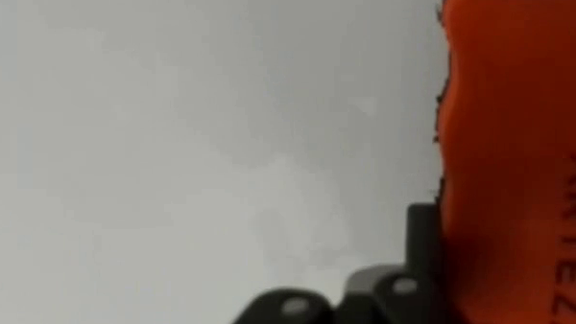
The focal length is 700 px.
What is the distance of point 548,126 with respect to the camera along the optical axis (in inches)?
5.08

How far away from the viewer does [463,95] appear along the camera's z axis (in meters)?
0.13

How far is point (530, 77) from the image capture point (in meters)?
0.13

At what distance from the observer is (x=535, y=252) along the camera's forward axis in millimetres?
136

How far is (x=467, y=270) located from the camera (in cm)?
14.0

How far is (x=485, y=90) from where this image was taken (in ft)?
0.43

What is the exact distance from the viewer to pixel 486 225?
0.14 metres

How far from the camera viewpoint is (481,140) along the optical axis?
0.435 feet
